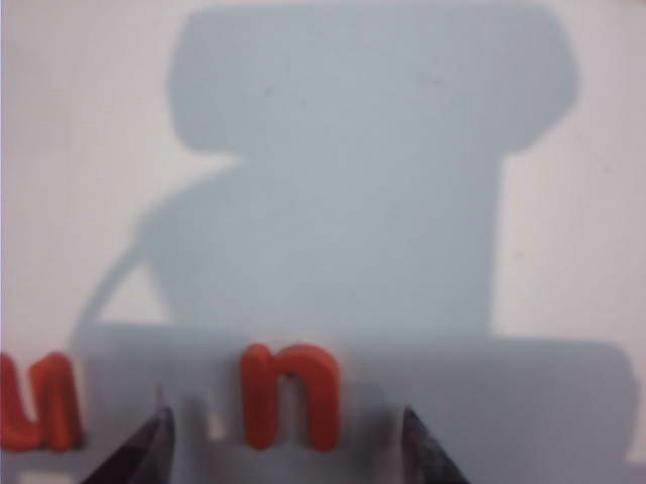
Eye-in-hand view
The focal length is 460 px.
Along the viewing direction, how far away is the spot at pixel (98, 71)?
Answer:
3.9 inches
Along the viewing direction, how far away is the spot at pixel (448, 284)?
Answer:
4.0 inches
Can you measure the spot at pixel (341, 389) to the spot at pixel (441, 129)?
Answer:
2.5 inches
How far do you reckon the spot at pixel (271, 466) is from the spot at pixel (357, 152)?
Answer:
3.1 inches
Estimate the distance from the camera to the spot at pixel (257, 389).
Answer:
4.1 inches
